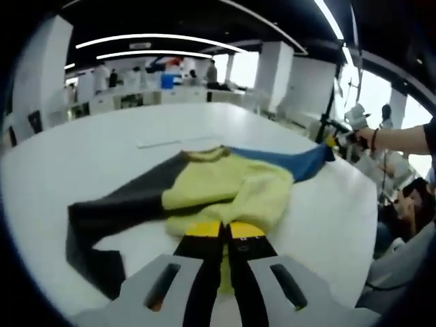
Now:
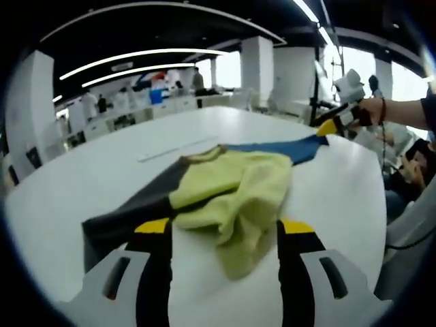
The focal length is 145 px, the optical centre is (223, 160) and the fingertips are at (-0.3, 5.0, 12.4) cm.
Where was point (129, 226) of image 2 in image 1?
[115, 219]
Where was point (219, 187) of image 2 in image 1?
[216, 194]
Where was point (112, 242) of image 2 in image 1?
[95, 232]
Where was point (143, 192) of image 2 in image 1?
[135, 183]
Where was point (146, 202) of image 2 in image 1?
[137, 196]
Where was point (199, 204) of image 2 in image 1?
[193, 210]
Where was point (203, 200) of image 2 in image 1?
[197, 206]
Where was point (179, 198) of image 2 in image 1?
[172, 199]
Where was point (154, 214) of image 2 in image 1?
[144, 212]
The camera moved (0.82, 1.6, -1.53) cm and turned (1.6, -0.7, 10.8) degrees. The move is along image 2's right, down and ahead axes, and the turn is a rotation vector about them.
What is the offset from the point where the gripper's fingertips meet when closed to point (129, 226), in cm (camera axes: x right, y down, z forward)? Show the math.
In image 1: (115, 219)
Lens distortion: too large to triangulate
Depth: about 16.9 cm
Right of the camera: about -14.2 cm
Down from the camera: about 10.0 cm
From the fingertips = (right, down, depth) - fingertips = (-14.2, 10.0, 16.9) - (-0.3, 5.0, 12.4) = (-13.9, 5.0, 4.5) cm
Would the fingertips close on that exact spot? no
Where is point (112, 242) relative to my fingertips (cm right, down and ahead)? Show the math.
In image 1: (95, 232)
Lens distortion: too large to triangulate
Depth: about 13.9 cm
Right of the camera: about -16.3 cm
Down from the camera: about 12.0 cm
From the fingertips = (right, down, depth) - fingertips = (-16.3, 12.0, 13.9) - (-0.3, 5.0, 12.4) = (-16.0, 7.0, 1.5) cm
Would the fingertips close on that exact spot? no
